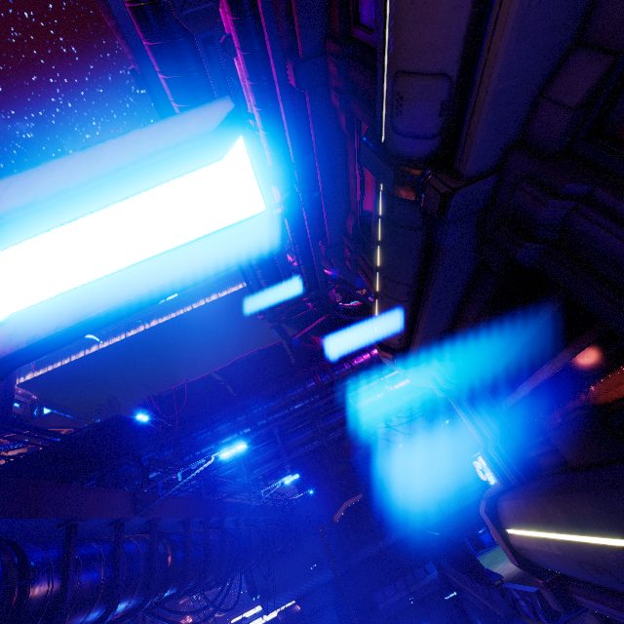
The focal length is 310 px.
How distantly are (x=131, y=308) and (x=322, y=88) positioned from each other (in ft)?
24.7

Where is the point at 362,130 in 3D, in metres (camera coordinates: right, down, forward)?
(1.14, -4.11, 7.06)

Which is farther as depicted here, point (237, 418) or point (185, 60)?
point (237, 418)

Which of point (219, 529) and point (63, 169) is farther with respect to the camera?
point (219, 529)

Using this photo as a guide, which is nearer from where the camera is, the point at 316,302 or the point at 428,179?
the point at 428,179

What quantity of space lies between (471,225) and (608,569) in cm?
416

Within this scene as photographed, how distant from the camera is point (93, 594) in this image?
6672 mm

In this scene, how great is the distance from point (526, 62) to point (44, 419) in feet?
145

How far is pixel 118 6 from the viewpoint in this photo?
444 cm

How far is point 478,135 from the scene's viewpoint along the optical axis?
306cm

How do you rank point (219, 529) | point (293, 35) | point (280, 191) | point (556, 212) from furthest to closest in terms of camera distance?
point (219, 529) → point (280, 191) → point (293, 35) → point (556, 212)

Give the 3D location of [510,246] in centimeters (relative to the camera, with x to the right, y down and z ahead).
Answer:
(233, -77, 367)

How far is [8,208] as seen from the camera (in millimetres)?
520

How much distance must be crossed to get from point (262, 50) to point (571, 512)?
8564 mm

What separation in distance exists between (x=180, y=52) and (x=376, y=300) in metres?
5.96

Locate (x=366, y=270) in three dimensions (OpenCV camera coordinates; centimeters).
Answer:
(164, -126, 948)

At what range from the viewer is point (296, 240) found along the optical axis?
9.76 m

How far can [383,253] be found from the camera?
5.48 m

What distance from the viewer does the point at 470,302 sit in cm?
570

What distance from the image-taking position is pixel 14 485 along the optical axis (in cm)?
567

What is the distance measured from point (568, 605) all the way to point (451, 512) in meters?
24.6

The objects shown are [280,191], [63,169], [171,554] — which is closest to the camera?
[63,169]

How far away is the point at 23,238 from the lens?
1.77 feet
